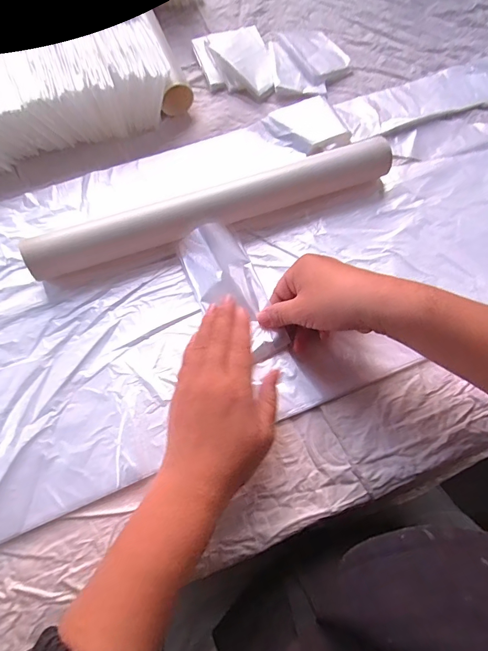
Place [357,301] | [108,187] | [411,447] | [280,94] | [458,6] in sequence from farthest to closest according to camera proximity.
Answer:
[458,6] → [280,94] → [108,187] → [411,447] → [357,301]

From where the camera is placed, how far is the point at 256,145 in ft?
1.448

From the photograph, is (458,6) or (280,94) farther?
(458,6)

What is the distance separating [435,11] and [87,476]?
69.5 cm

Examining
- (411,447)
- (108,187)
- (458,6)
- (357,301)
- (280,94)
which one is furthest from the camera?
(458,6)

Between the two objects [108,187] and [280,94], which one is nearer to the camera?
[108,187]

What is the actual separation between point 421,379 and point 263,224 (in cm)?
21.0

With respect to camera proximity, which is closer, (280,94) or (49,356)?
(49,356)

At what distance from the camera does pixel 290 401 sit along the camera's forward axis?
343 millimetres

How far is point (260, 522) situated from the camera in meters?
0.314

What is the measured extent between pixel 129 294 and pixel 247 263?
0.373ft

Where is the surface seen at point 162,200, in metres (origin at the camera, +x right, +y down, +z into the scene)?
(-0.084, -0.129, 0.413)

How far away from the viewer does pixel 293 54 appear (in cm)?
48.6

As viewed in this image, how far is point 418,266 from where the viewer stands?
1.286 feet

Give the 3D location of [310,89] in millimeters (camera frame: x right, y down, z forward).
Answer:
(78, -276, 471)

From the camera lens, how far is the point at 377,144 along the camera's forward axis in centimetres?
40.4

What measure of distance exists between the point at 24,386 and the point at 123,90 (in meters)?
0.302

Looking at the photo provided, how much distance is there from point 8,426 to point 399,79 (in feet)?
1.862

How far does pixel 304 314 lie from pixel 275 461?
122 mm

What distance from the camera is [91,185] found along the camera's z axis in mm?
414

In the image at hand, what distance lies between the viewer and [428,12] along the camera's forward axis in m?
0.537

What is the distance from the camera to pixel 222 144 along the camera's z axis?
441 millimetres

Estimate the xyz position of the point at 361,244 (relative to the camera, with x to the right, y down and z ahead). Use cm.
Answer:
(11.7, -8.0, 40.0)
